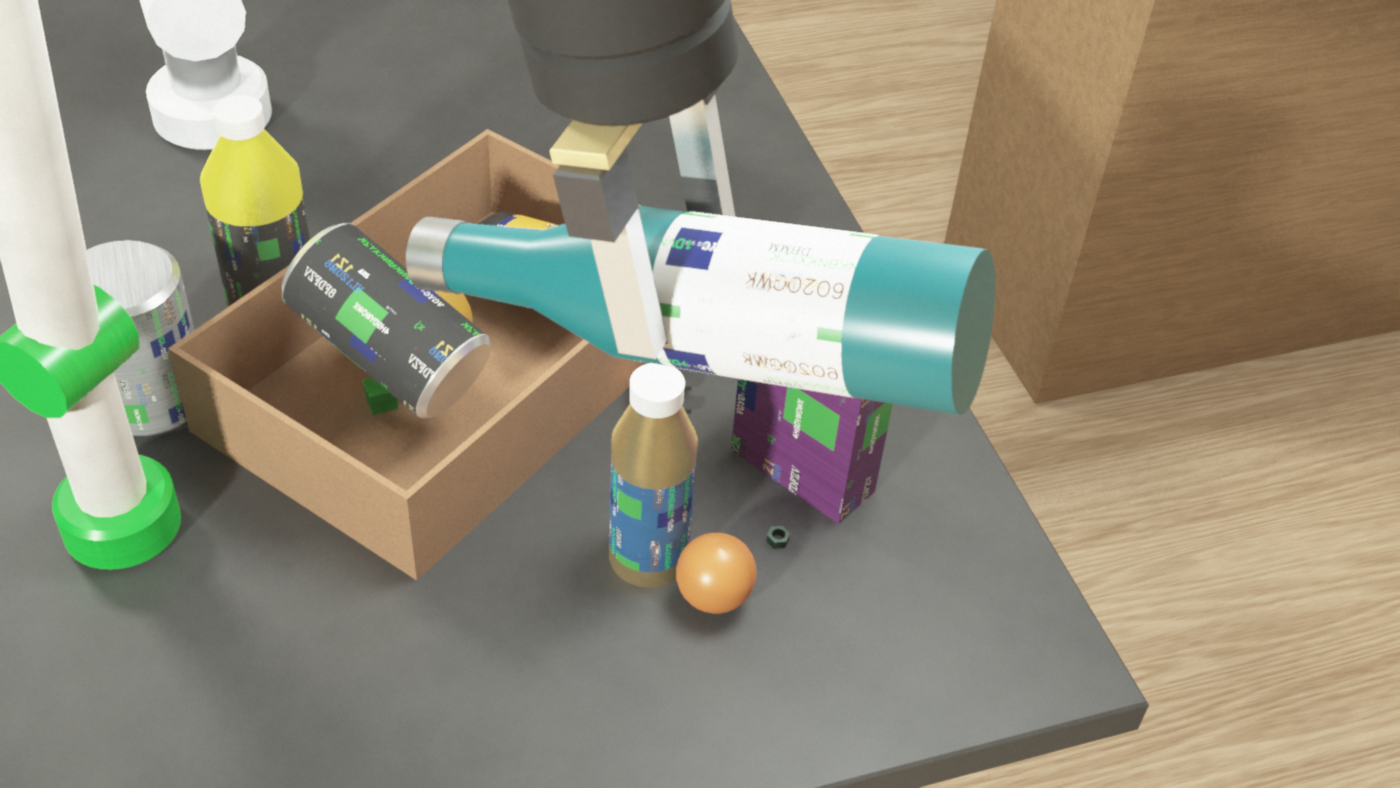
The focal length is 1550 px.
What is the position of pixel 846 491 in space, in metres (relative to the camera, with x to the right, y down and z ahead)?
(0.092, 0.061, 0.972)

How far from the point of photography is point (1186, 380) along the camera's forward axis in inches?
80.44

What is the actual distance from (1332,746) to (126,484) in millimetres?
1295

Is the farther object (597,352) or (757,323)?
(597,352)

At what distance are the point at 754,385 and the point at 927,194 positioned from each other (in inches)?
54.41

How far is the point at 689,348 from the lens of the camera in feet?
1.888

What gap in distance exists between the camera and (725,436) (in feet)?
3.420

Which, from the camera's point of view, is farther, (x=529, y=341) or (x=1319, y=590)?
(x=1319, y=590)

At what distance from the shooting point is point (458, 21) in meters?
1.381

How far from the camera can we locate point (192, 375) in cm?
96.8

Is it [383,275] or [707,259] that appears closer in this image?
[707,259]

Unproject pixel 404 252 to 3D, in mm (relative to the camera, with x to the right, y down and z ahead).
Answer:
(-213, -102, 1121)

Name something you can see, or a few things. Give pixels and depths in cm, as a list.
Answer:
- bottle (752, 300): 55.7 cm
- nut (778, 532): 98.2 cm

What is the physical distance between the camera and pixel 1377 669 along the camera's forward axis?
1.730 m

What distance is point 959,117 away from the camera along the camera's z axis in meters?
2.438

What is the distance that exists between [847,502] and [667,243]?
0.441 metres

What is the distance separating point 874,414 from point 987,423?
3.474ft

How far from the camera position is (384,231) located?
109.0 centimetres
